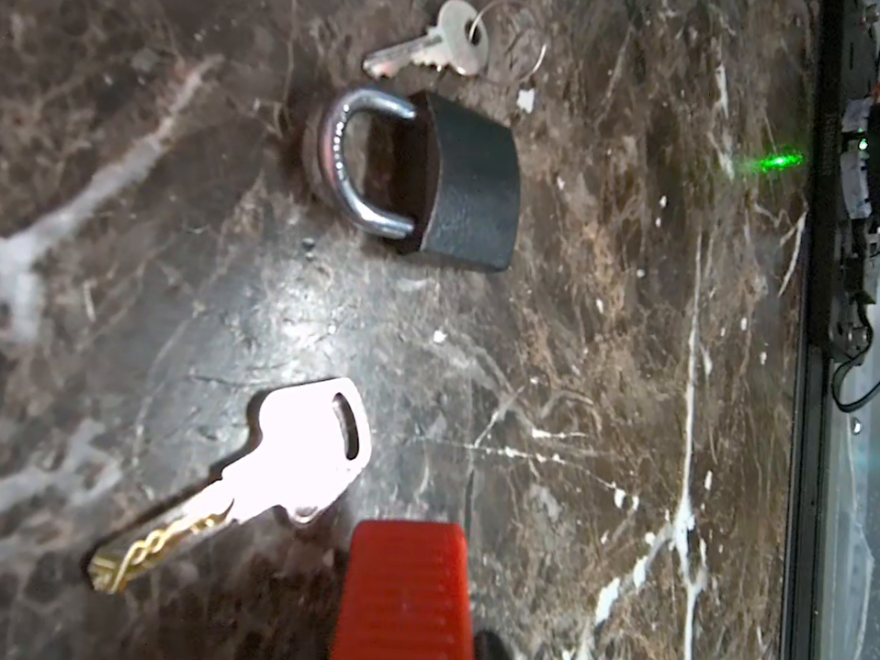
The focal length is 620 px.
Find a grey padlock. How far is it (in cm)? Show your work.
Location: (458, 187)
Endpoints: (397, 249), (435, 95)
Apparent size = sqrt((435 - 397)**2 + (249 - 95)**2) = 159 px
Physical size ~ 3.0 cm
Distance from the camera = focal length * physical size / apparent size = 620 * 3.0 / 159 = 11.7 cm
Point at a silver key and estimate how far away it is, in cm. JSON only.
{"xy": [453, 46], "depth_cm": 14.3}
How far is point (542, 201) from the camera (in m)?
0.167
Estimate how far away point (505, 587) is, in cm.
15.5
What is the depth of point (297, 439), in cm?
11.3
